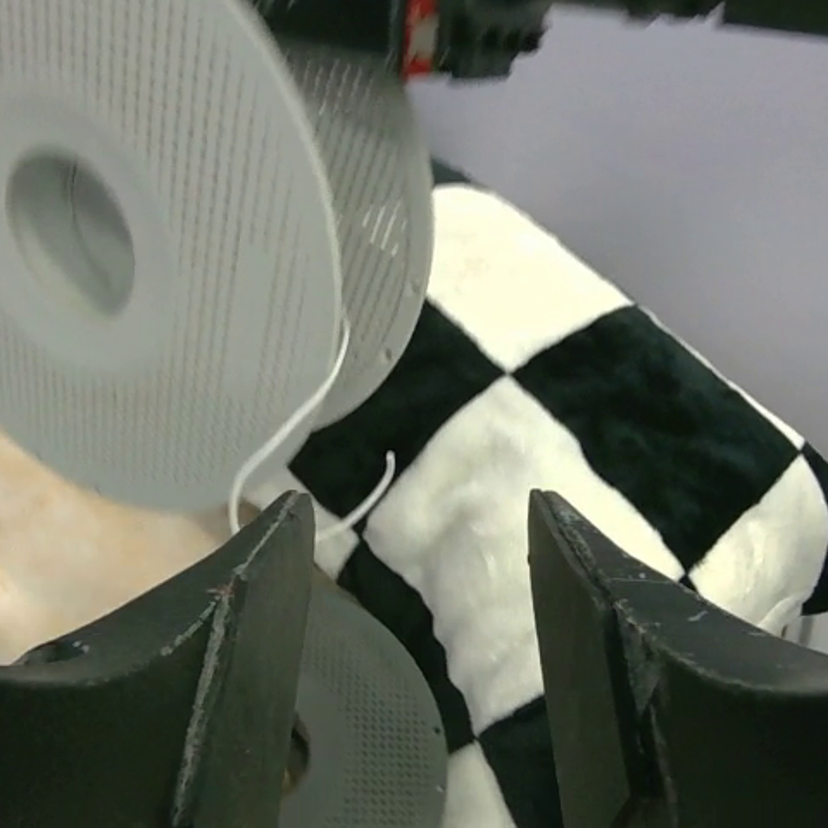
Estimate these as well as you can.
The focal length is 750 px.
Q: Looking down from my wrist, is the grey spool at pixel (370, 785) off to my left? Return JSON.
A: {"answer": true}
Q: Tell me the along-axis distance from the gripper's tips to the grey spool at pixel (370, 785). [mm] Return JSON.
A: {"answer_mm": 17}
